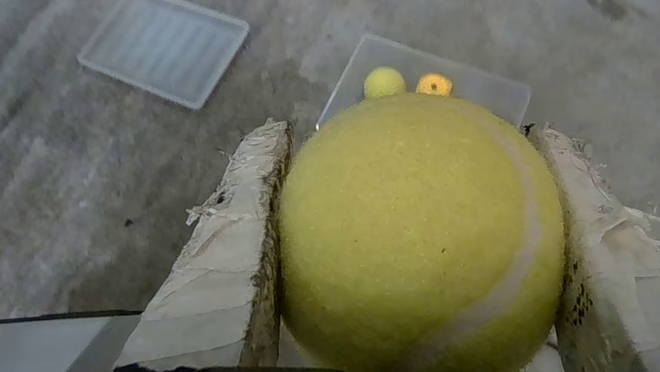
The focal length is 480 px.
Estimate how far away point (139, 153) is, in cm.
78.2
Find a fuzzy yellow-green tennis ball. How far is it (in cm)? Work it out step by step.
Location: (388, 81)
Edge pixels: (364, 85), (402, 77)
Span in the image = √((402 - 364)² + (85 - 77)²) = 39 px
Physical span ≈ 6.0 cm
Distance = focal length × physical span / span in the image = 480 × 6.0 / 39 = 73.8 cm
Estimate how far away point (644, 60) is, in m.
0.759
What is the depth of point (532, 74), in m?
0.767
